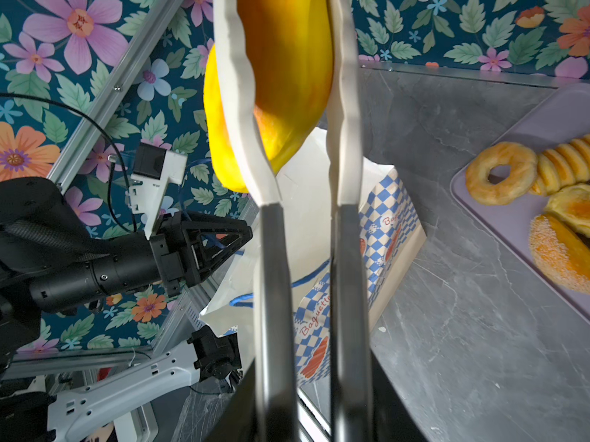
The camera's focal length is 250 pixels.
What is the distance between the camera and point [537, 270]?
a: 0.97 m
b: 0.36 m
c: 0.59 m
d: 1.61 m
b
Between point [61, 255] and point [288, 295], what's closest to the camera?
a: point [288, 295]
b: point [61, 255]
a
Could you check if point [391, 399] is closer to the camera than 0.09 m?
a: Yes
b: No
a
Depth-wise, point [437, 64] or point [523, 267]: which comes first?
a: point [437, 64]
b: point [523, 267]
b
